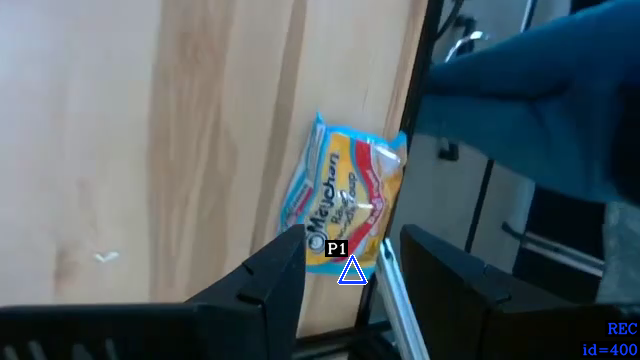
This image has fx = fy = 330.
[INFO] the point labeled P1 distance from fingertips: 21.7 cm
